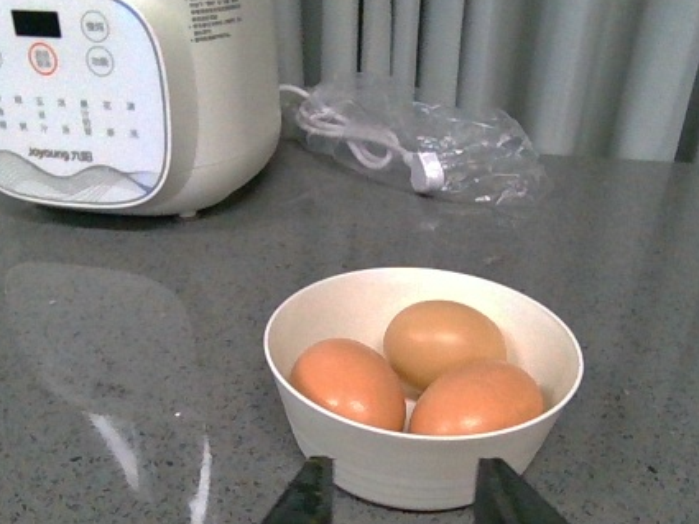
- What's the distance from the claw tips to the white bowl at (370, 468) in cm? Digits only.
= 12.5
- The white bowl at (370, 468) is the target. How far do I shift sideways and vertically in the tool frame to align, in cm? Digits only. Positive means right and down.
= 0.3, 8.3
